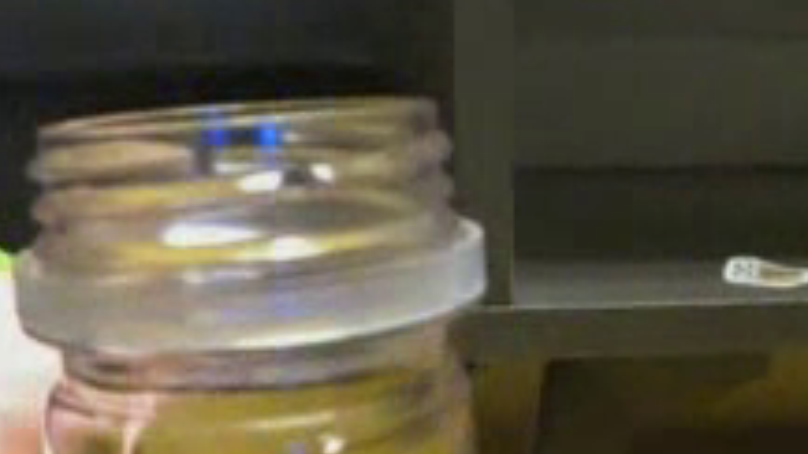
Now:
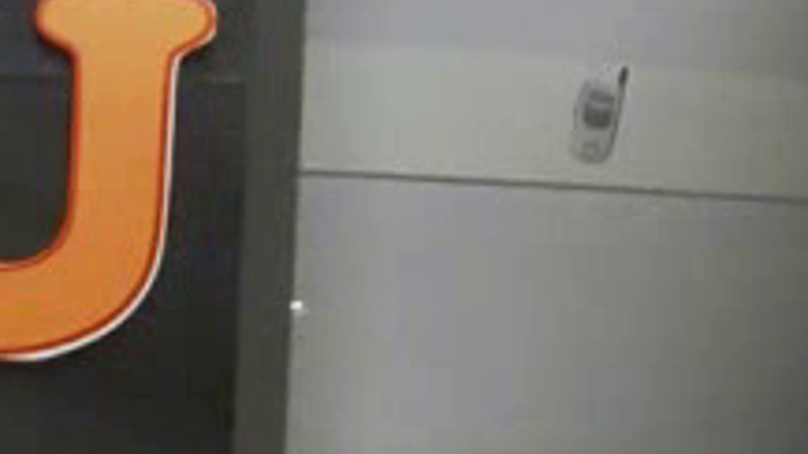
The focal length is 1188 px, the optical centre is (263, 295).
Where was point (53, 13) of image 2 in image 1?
out of view
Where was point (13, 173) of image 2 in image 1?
out of view
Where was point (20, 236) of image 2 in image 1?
out of view
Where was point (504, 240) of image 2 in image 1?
out of view
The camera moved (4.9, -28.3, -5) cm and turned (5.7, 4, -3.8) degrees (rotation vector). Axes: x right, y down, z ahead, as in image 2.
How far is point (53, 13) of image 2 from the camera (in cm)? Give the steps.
Same point in image 1: out of view, so can't triangulate
Depth by eye ≈ 75.3 cm
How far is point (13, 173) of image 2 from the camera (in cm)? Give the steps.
Same point in image 1: out of view, so can't triangulate
Depth by eye ≈ 76.3 cm
